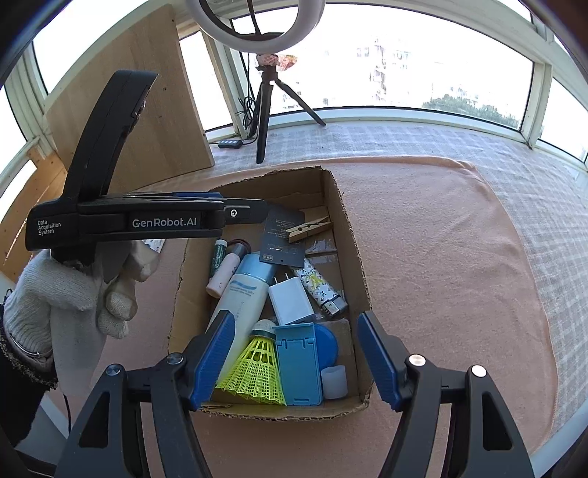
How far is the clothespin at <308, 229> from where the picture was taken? Roughly 0.264 metres.
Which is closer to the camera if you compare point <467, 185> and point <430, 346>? Point <430, 346> is closest.
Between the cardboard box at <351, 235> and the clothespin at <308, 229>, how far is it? Just about 0.073 metres.
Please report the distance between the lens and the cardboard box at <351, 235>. Somewhere near 0.202 metres.
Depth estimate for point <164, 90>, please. About 0.308 metres from the camera.
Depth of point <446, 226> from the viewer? 0.261 metres.
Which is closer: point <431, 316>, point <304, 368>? Point <304, 368> is nearer the lens.
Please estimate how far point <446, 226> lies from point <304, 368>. roughly 0.256 metres
